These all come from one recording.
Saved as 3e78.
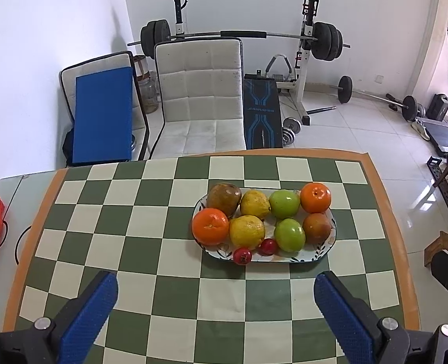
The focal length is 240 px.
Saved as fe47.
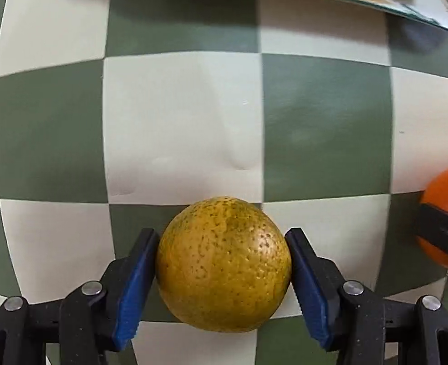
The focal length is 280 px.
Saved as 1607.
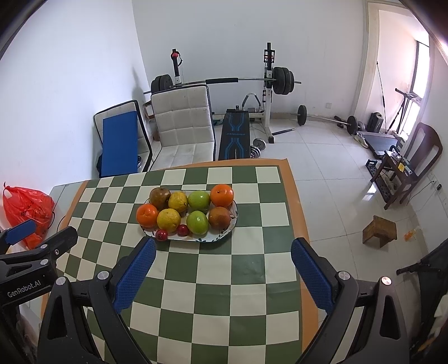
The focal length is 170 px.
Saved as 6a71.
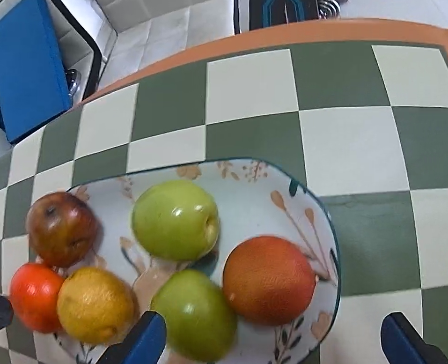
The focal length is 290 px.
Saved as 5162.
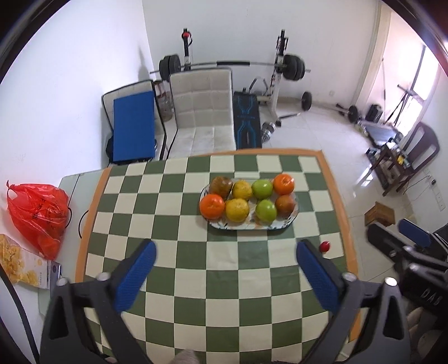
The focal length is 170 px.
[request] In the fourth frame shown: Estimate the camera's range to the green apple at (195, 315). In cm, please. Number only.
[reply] 15.6
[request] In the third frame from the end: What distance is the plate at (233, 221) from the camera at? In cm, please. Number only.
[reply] 43.6
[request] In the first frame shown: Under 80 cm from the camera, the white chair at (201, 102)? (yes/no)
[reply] No.
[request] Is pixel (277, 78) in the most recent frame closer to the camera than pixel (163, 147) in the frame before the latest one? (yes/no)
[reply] No.
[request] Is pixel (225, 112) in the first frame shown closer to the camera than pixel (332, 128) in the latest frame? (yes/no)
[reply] Yes.
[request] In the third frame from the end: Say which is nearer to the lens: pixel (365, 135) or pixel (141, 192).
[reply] pixel (141, 192)
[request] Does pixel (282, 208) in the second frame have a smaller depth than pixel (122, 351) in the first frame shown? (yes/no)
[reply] Yes.
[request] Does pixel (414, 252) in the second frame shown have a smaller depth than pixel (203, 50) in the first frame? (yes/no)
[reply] Yes.
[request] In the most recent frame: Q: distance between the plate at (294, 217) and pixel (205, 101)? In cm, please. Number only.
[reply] 94.8
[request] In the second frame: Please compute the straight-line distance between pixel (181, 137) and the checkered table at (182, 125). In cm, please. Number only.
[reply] 0.6
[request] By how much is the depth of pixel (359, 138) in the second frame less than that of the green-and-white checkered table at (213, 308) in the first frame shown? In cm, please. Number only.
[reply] 22.3
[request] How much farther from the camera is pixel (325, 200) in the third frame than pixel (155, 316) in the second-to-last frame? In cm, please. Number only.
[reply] 124.1
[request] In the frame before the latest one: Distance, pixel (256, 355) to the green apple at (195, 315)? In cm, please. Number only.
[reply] 5.9
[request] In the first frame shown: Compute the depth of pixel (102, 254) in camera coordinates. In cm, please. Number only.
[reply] 42.7
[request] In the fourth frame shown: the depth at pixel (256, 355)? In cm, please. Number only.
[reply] 17.2
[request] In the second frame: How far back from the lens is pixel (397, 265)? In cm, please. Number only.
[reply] 16.0
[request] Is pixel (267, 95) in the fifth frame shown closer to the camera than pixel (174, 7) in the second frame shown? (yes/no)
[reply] No.
